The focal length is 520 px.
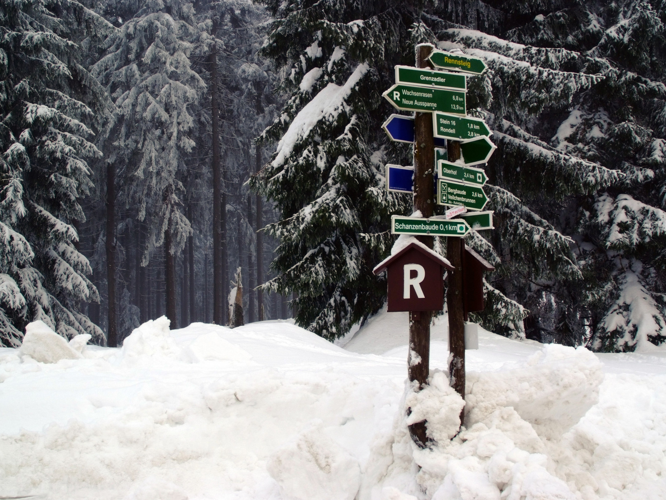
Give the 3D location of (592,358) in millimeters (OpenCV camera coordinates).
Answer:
(2359, 985, 4737)

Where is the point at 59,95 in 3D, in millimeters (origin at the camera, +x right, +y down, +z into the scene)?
(-8056, -4549, 15338)

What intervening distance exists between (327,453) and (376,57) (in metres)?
8.34

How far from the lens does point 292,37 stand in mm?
12474

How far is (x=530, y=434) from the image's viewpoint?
427 cm

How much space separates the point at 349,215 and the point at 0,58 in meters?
10.4

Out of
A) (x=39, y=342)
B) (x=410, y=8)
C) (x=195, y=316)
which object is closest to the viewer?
(x=39, y=342)

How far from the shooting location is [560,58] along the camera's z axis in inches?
420

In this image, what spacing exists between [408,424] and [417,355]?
61 centimetres

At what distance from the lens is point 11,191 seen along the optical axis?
42.9 feet

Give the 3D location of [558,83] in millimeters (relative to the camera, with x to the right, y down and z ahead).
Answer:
(4405, -3264, 10207)

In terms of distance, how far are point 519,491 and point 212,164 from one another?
2173cm

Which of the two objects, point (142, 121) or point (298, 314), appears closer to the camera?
point (298, 314)

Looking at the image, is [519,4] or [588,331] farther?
[588,331]

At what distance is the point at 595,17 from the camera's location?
529 inches

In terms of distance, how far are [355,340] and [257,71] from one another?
16.4 metres

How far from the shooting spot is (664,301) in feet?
39.6

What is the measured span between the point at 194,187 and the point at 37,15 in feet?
35.3

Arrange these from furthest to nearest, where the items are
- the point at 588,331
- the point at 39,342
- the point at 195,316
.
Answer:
the point at 195,316, the point at 588,331, the point at 39,342

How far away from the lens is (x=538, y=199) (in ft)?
44.9

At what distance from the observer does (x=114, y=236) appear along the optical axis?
72.5ft

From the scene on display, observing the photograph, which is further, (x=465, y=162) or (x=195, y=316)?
(x=195, y=316)

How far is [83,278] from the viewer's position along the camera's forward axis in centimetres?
1549
